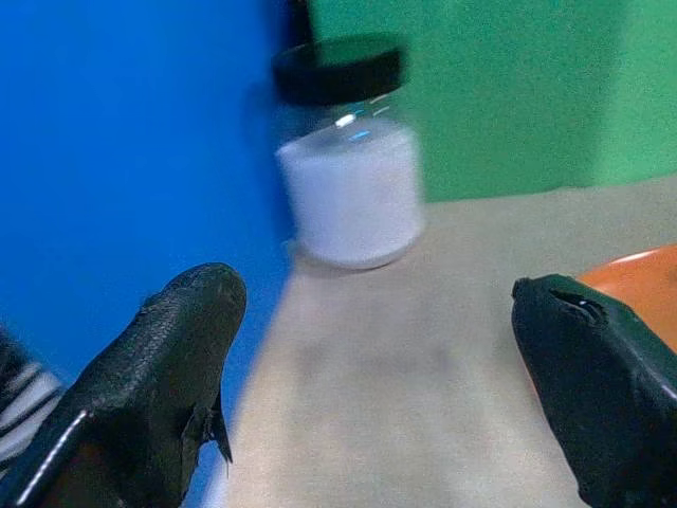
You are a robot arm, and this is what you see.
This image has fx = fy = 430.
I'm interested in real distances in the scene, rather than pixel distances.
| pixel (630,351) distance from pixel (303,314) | 27.2 centimeters |
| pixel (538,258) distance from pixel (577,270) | 2.8 centimeters |
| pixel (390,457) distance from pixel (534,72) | 31.6 centimeters |
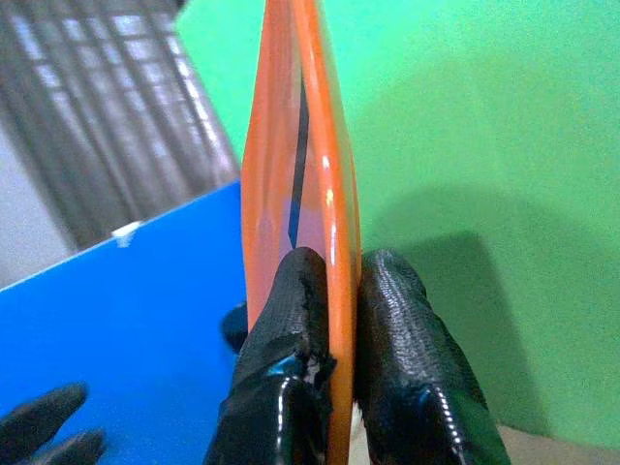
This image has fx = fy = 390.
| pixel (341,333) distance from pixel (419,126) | 24.3 centimeters |
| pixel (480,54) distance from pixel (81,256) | 39.9 centimeters |
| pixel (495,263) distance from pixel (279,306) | 25.0 centimeters |
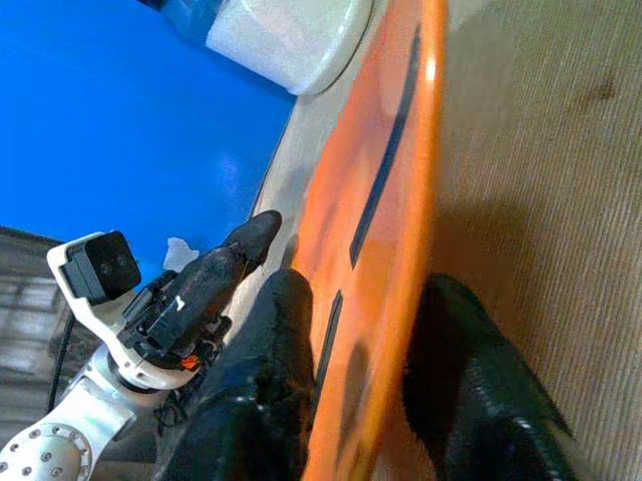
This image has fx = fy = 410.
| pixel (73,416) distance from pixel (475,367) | 29.9 centimeters |
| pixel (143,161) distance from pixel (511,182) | 32.3 centimeters |
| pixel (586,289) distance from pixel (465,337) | 5.4 centimeters |
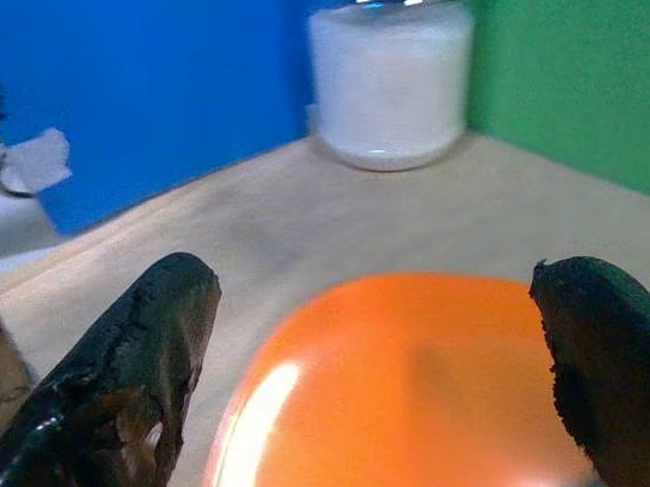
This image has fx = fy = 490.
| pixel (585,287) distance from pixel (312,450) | 13.7 centimeters |
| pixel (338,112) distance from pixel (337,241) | 9.4 centimeters |
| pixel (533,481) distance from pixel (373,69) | 23.6 centimeters |
